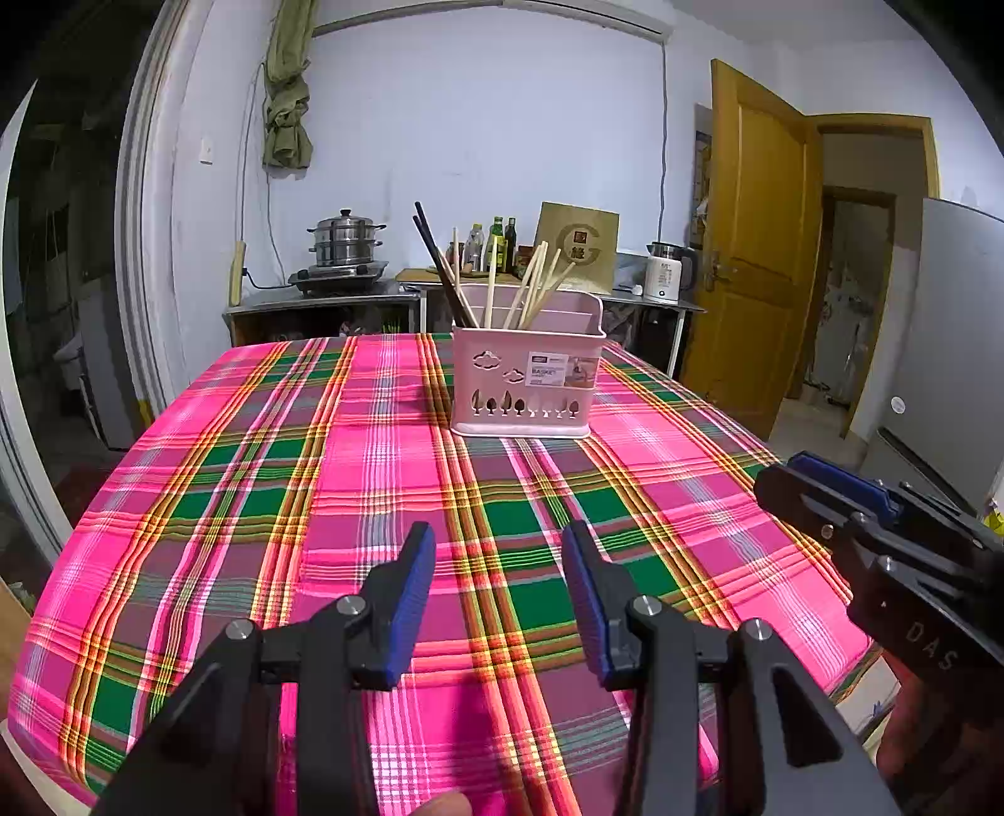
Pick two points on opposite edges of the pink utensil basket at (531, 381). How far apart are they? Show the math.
Actual size ≈ 13.9 cm
Edge pixels: (454, 362), (598, 364)
Apparent size = √((598 − 454)² + (364 − 362)²) = 144 px
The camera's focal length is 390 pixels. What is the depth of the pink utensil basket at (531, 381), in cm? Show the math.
Depth = focal length × actual size / apparent size = 390 × 13.9 / 144 = 37.6 cm
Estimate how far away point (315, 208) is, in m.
1.371
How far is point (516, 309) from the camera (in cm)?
37.8
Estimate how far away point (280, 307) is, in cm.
113.0
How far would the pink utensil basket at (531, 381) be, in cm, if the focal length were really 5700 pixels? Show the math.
Depth = focal length × actual size / apparent size = 5700 × 13.9 / 144 = 550.2 cm
